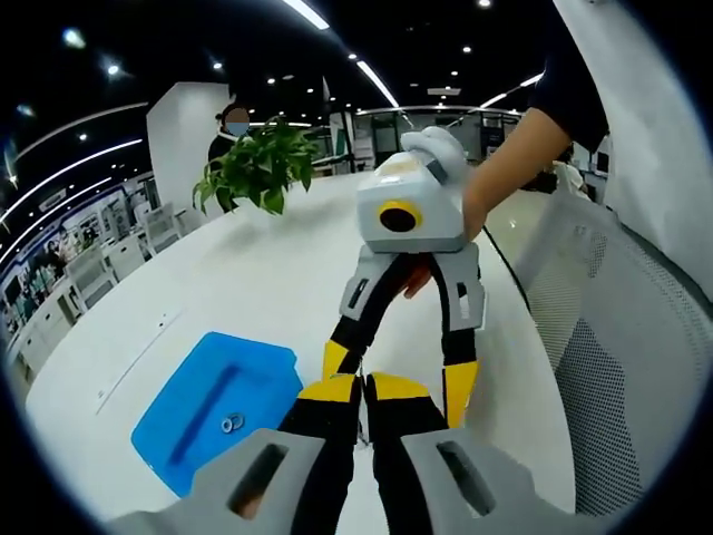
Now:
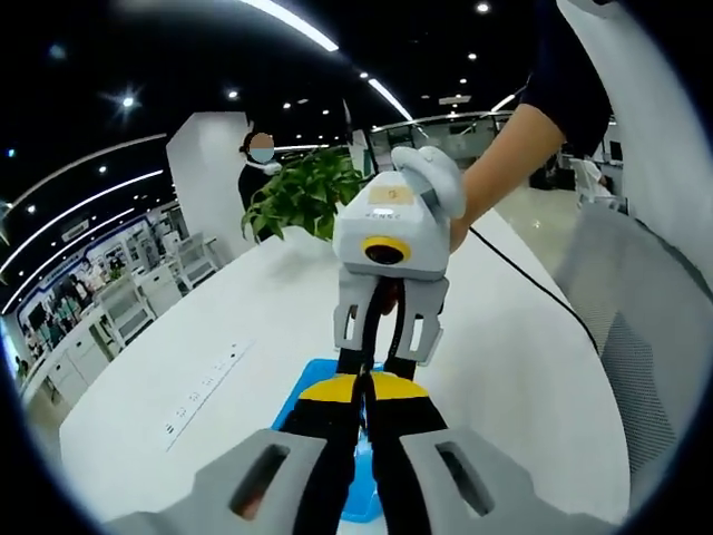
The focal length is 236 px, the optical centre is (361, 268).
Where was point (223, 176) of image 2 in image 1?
[197, 148]
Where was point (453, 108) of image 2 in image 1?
[442, 100]
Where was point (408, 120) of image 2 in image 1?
[394, 107]
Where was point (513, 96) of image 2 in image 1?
[504, 95]
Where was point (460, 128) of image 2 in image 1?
[447, 121]
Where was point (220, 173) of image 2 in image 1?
[195, 144]
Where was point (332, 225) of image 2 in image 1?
[280, 198]
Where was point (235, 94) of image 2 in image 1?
[220, 65]
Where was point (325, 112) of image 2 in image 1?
[310, 90]
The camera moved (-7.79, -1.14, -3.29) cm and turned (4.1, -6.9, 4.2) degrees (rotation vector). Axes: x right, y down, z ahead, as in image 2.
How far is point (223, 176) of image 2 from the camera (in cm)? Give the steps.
Match in image 1: (197, 148)
Lens distortion: too large to triangulate
Estimated depth ≈ 266.8 cm
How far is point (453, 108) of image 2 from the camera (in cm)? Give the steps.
Match in image 1: (442, 100)
Lens distortion: too large to triangulate
Estimated depth ≈ 459.5 cm
